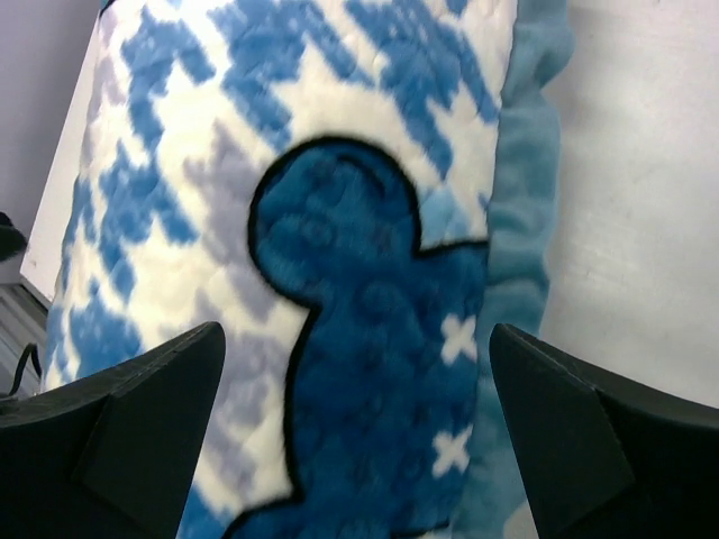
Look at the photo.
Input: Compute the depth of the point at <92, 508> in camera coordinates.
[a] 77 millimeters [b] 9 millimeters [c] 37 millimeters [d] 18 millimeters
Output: [a]
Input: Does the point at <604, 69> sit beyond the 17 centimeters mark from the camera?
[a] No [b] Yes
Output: [b]
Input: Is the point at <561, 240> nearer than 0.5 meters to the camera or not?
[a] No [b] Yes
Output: [b]
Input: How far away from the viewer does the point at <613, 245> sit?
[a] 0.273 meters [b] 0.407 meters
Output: [a]
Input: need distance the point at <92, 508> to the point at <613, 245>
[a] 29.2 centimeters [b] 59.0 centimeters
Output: [a]
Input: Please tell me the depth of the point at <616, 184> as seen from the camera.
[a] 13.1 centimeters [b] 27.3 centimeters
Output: [b]
